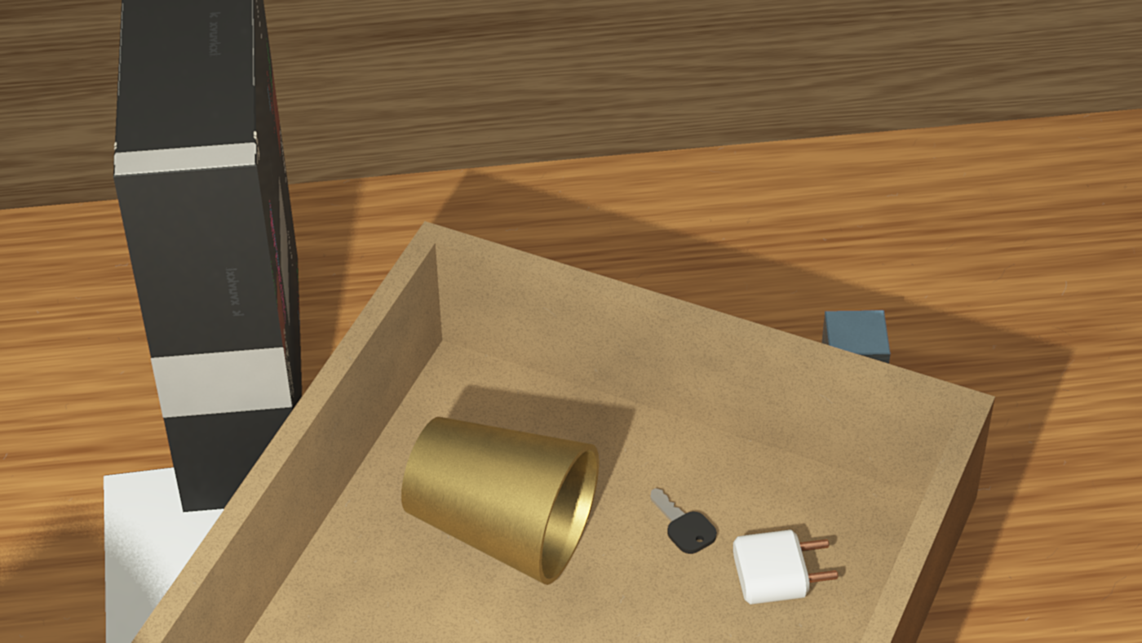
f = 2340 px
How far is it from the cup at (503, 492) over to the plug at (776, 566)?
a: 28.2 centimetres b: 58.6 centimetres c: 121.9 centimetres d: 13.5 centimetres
d
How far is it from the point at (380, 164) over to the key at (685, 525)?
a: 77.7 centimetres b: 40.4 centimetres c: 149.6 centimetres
c
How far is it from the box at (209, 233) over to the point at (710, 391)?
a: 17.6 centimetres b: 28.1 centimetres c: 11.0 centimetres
b
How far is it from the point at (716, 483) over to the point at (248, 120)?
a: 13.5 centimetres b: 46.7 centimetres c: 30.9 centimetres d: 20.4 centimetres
c
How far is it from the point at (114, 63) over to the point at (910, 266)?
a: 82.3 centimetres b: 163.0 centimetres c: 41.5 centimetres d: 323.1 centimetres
b
